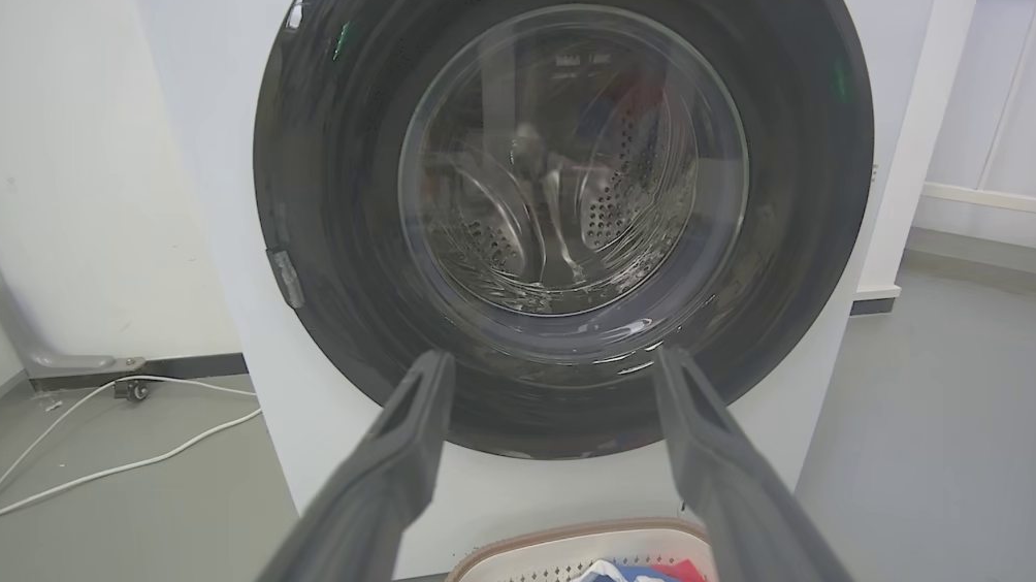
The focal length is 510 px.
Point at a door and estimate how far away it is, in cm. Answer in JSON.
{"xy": [333, 178], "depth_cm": 37.6}
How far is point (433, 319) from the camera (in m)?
0.463
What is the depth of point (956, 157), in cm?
165.1
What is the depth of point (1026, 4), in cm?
140.1
